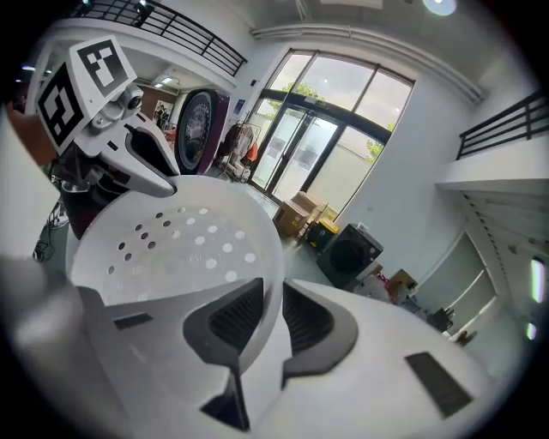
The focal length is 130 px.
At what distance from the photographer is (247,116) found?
3150mm

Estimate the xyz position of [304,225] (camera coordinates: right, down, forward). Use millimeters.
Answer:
(647, 210, 2843)

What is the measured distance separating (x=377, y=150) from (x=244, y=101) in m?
3.658

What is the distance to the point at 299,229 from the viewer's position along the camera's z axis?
8.534 feet

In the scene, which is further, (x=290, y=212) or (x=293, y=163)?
(x=293, y=163)

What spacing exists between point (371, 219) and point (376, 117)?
2.105 meters

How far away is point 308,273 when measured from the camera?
1.746 meters

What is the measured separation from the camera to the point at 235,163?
3818mm

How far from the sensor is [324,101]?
88.24 inches

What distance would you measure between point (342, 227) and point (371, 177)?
3.660 feet

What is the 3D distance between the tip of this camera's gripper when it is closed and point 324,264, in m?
2.072

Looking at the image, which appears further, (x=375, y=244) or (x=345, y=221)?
(x=345, y=221)

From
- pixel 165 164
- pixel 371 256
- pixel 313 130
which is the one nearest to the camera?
pixel 165 164

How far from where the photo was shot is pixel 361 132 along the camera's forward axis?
2.083m

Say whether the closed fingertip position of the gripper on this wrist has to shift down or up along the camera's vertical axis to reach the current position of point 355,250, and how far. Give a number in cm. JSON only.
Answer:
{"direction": "down", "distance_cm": 41.4}

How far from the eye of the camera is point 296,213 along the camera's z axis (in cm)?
218.4

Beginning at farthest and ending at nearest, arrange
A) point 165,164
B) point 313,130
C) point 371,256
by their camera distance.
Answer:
point 313,130, point 371,256, point 165,164

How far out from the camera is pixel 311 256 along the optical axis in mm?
2127

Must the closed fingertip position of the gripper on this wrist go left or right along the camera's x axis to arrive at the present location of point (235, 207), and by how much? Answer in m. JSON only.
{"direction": "left", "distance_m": 0.043}

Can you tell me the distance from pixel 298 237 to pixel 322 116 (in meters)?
2.726

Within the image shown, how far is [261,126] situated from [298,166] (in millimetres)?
1647

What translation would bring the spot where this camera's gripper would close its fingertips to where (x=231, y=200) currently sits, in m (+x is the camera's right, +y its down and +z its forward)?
(-0.049, -0.074, 0.053)

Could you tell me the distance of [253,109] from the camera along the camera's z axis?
3.124m

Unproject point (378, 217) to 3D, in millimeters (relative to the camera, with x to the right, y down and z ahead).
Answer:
(1905, 15, 2006)

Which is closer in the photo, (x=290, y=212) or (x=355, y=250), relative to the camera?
(x=355, y=250)

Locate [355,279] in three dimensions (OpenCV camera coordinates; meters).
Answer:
(1.505, 1.189, 2.049)

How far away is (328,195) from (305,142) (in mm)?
1331
